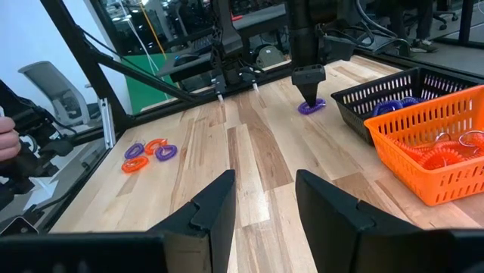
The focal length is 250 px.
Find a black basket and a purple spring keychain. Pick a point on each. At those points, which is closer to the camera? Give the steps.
Black basket: pixel (419, 83), depth ≈ 39.6 cm
Purple spring keychain: pixel (163, 156), depth ≈ 50.1 cm
Depths: 39.6 < 50.1
Closer: black basket
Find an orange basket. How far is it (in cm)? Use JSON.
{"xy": [451, 114], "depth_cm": 30.4}
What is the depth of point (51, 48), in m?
2.776
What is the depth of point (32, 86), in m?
2.502
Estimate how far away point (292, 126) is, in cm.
46.5
